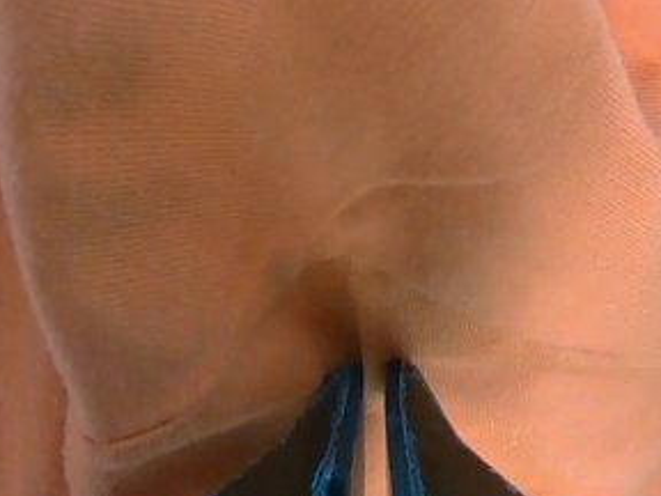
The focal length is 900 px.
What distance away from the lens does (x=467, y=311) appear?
150 mm

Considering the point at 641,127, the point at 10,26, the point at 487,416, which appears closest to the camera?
the point at 10,26

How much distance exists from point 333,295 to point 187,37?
0.05m

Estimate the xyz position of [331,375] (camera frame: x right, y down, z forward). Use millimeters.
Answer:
(0, 19, 136)

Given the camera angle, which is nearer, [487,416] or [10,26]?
[10,26]

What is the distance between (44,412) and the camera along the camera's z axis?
125 mm

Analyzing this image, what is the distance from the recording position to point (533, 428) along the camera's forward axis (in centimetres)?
17.2

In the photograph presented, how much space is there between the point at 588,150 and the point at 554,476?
7.7cm

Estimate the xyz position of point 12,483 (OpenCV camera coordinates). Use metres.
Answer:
(-0.044, 0.033, 0.127)

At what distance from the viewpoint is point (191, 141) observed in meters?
0.12

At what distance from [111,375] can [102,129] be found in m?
0.03

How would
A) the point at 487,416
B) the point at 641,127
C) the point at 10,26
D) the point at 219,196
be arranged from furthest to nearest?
the point at 487,416 → the point at 641,127 → the point at 219,196 → the point at 10,26

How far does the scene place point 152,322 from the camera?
0.399ft

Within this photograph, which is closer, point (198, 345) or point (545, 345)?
point (198, 345)

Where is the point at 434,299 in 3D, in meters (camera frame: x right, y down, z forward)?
(0.017, 0.008, 0.147)

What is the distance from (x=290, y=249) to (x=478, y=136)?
3.2cm

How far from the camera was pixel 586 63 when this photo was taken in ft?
0.43

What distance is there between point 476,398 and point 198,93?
78 millimetres

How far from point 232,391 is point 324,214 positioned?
29 millimetres

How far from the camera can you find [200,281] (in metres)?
0.12

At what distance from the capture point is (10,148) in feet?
0.35

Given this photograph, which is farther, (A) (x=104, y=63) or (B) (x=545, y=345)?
(B) (x=545, y=345)

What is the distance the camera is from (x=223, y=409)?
133mm
